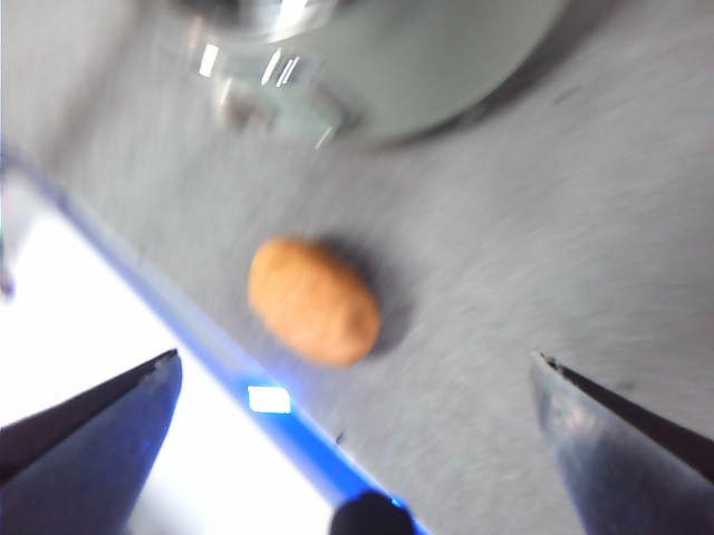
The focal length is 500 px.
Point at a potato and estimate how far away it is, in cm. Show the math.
Position in the image: (310, 300)
Endpoints: (259, 248), (365, 354)
Size in the image = sqrt((365 - 259)^2 + (354 - 248)^2) = 150 px
Real size: about 9.3 cm
Depth = focal length * real size / size in the image = 500 * 9.3 / 150 = 31.0 cm
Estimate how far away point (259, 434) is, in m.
0.33
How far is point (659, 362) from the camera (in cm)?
24.9
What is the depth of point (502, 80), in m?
0.28
